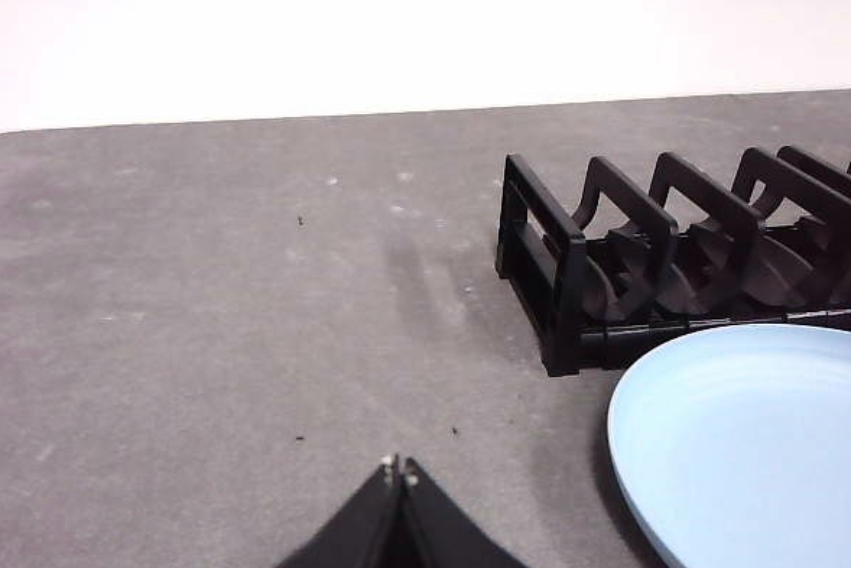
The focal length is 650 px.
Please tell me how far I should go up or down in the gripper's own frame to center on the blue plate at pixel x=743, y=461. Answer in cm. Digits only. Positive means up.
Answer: -7.7
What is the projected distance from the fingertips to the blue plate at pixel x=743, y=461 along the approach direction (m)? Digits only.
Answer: 0.140
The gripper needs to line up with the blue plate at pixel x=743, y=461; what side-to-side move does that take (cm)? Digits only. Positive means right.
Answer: 15.1
